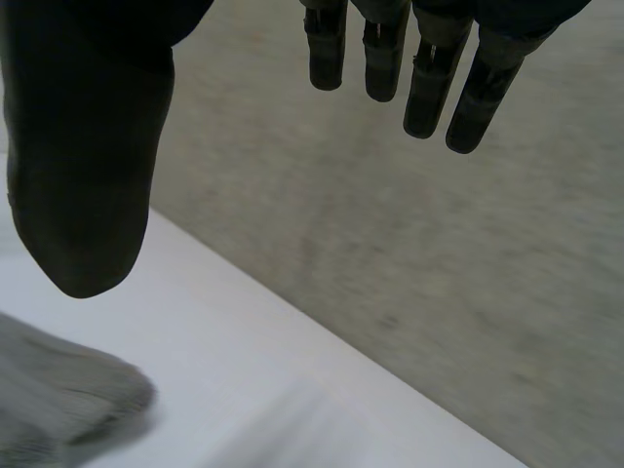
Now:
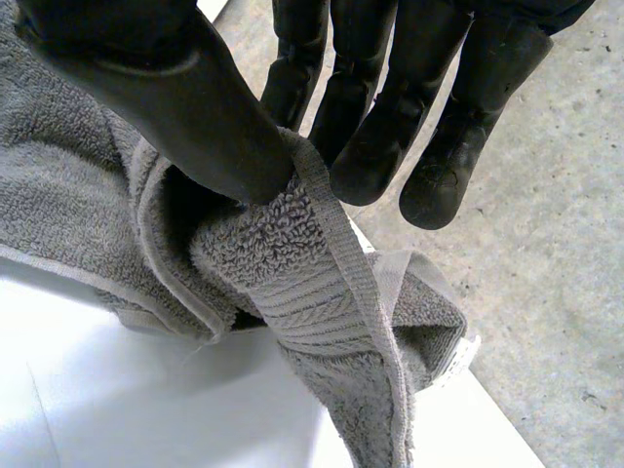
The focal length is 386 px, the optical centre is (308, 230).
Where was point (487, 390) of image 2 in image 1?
[441, 404]
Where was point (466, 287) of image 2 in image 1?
[390, 319]
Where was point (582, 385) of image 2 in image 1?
[510, 370]
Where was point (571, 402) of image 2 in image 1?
[508, 388]
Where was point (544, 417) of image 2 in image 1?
[493, 410]
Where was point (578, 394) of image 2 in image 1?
[510, 379]
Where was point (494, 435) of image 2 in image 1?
[457, 448]
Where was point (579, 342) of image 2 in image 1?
[494, 335]
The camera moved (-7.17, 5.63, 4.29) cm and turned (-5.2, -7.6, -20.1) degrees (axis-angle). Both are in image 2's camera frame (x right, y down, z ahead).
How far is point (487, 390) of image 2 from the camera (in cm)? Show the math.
In image 1: (441, 404)
Lens distortion: small
With the camera's turn undone = (441, 404) rotated by (5.2, 7.6, 20.1) degrees = (429, 414)
Shift in x = 429 - 487 = -58 px
Pixels from centre = 429 - 308 = 121 px
Depth = (focal length * move right - pixels from centre * move ahead) / shift = (386 * (-7.17) - 121 * 4.29) / (-58) = (-2767.62 - 519.09) / (-58) = -3286.71 / (-58) = 56.7 cm
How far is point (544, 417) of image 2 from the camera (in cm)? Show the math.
In image 1: (493, 410)
Lens distortion: small
With the camera's turn undone = (493, 410) rotated by (5.2, 7.6, 20.1) degrees = (478, 441)
Shift in x = 478 - 544 = -66 px
Pixels from centre = 478 - 308 = 170 px
Depth = (focal length * move right - pixels from centre * move ahead) / shift = (386 * (-7.17) - 170 * 4.29) / (-66) = (-2767.62 - 729.3) / (-66) = -3496.92 / (-66) = 53.0 cm
